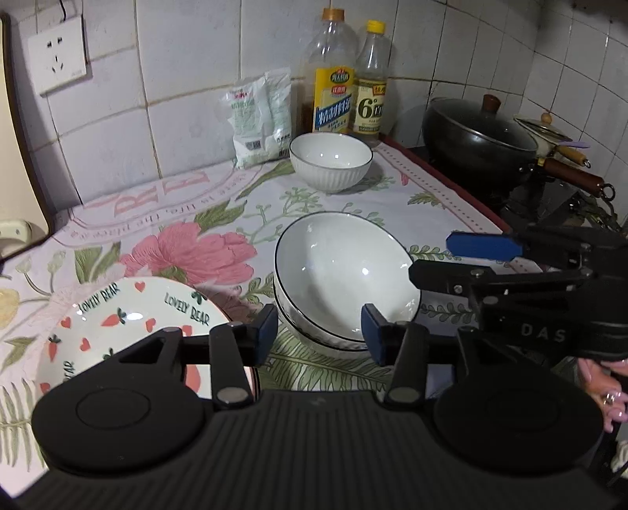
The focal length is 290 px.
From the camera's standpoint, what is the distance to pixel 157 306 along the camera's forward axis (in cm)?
22.9

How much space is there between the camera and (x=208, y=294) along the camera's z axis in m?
0.283

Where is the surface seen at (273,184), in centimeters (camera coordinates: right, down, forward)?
(-6.3, -8.6, 42.2)

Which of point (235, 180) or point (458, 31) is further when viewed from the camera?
point (458, 31)

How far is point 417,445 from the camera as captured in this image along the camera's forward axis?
1.75 inches

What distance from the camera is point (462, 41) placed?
1.745 ft

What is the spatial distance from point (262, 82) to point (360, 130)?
0.680 feet

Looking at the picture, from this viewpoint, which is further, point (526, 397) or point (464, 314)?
point (464, 314)

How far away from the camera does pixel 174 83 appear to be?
0.344 metres

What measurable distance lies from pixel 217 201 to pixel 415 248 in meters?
0.272

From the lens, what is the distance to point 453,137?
0.459 metres

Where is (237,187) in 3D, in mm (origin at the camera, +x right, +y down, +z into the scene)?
(-115, -81, 415)

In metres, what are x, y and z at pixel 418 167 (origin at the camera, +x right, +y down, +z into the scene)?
(0.187, -0.139, 0.506)

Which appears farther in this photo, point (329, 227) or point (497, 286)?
point (329, 227)

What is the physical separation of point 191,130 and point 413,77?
1.561ft

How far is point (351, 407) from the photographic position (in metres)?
0.057

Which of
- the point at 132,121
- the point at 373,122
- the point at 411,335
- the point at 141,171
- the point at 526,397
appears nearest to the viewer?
the point at 526,397

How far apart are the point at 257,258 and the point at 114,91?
1.046 ft

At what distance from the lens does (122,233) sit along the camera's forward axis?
0.331 m

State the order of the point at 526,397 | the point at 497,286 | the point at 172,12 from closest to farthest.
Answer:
the point at 526,397 < the point at 497,286 < the point at 172,12

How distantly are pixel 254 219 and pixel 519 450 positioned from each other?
360mm

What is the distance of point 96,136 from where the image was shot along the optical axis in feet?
1.056

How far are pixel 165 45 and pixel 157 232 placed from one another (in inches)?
10.34
